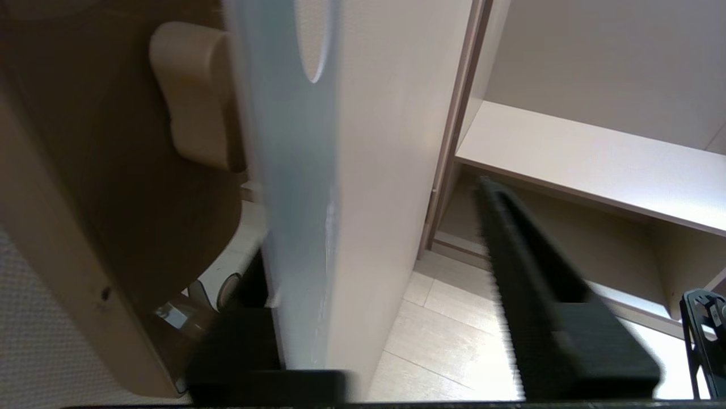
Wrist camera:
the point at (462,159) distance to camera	43.8 inches.
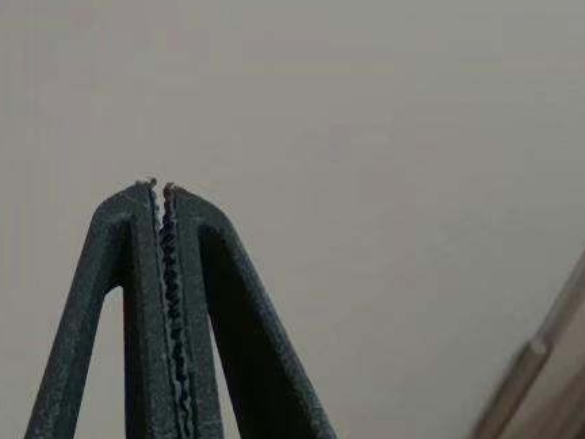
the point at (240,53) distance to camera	21.5 inches.
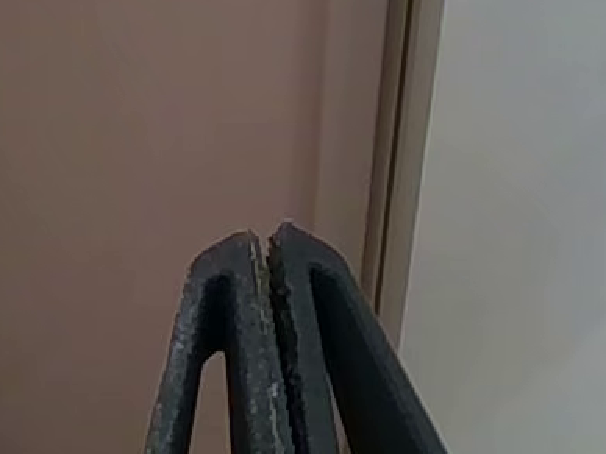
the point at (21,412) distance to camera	29.9 inches.
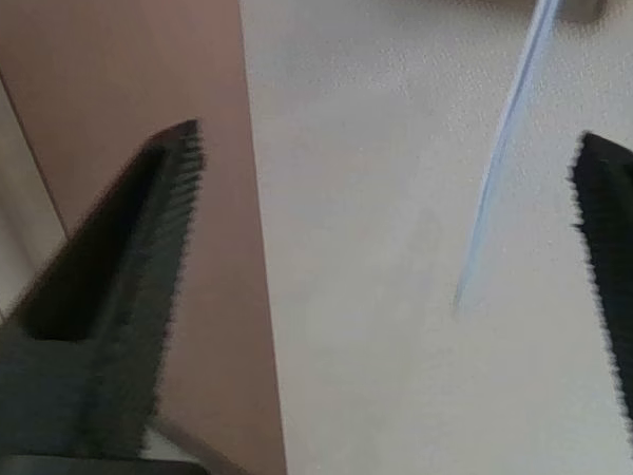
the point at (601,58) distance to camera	6.7 inches.
